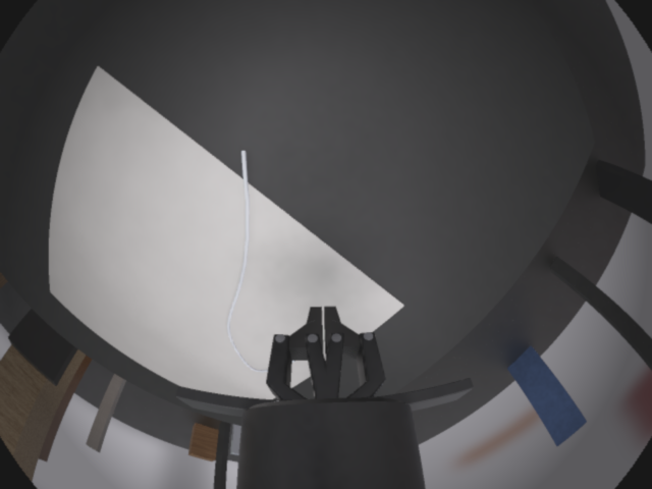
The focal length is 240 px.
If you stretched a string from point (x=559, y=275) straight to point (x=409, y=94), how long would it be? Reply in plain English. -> I get 84.9 inches.
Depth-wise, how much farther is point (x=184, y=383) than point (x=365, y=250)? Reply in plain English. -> It's 3.1 inches farther away.
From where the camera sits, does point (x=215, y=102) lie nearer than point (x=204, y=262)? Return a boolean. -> true
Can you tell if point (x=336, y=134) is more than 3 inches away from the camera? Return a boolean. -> true
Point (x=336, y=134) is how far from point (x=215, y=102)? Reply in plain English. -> It's about 4.3 inches.
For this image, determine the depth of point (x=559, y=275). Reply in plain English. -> Around 48.5 inches.
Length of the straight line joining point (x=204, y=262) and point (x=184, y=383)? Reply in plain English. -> Around 11.0 inches, point to point.
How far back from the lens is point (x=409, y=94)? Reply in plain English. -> It's about 6.8 inches away.
